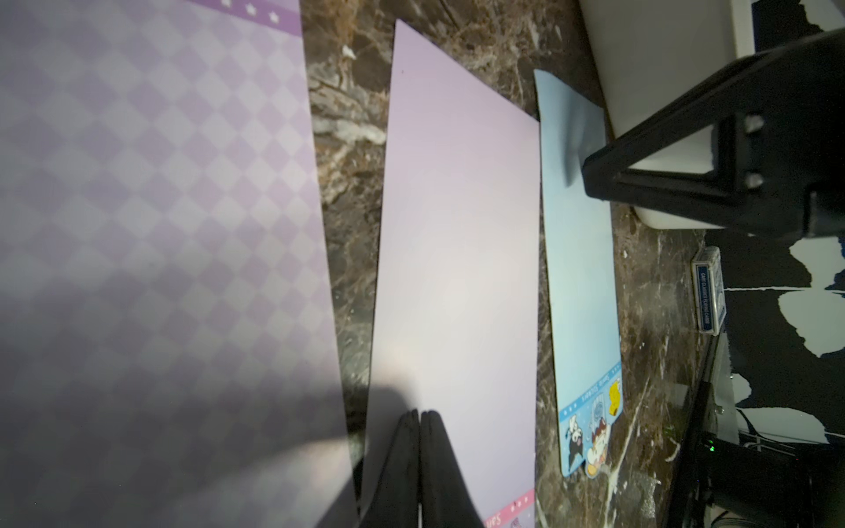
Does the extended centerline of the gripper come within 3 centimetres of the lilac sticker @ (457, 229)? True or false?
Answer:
False.
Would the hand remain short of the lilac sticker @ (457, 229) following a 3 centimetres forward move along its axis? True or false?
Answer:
True.
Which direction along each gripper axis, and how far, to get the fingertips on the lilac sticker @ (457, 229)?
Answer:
Right by 1.6 centimetres / up by 4.5 centimetres / forward by 4.5 centimetres.
